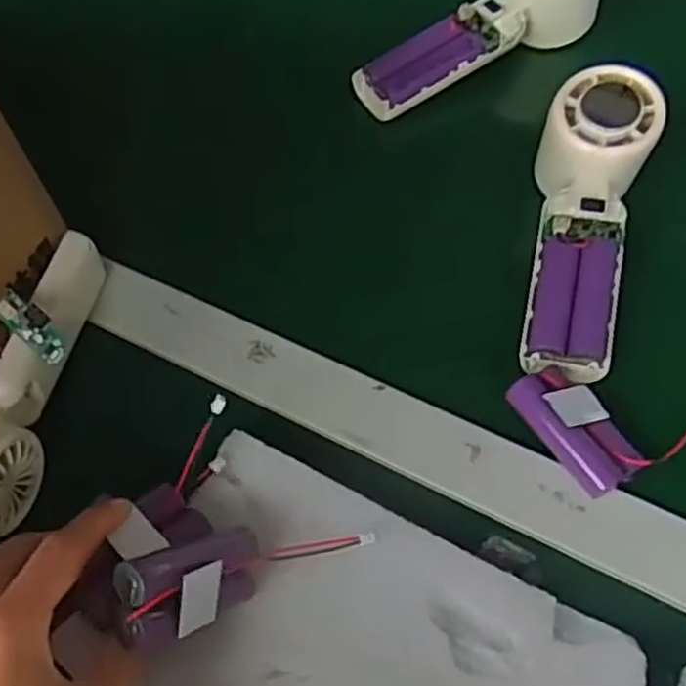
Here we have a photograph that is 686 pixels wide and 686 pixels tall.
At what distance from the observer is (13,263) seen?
374mm

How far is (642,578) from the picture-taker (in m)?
0.336

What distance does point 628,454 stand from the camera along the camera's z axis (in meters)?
0.358

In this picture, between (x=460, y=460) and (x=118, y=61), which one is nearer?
(x=460, y=460)

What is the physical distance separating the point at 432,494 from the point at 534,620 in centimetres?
7.3

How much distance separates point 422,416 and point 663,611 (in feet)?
0.455

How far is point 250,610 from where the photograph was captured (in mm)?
316

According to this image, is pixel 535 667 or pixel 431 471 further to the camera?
pixel 431 471

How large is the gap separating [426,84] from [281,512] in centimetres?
29.2

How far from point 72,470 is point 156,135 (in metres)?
0.260

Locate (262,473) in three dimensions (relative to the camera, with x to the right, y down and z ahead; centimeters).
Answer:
(-3.8, 6.2, 34.8)

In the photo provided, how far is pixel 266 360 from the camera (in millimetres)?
404

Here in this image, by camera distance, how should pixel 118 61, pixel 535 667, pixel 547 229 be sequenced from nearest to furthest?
pixel 535 667
pixel 547 229
pixel 118 61

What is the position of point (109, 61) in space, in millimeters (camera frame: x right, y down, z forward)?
(-157, -187, 517)

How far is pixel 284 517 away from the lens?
1.107 ft

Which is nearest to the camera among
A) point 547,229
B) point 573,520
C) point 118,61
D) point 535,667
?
point 535,667

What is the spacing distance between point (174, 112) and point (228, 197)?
67 mm

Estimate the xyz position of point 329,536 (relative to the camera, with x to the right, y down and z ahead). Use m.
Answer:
(-0.006, 0.089, 0.333)

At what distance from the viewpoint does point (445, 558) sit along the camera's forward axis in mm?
333

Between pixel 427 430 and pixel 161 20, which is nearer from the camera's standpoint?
pixel 427 430

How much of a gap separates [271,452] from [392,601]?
89 mm

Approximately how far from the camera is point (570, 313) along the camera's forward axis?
399 mm

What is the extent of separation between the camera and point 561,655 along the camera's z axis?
31.0 centimetres
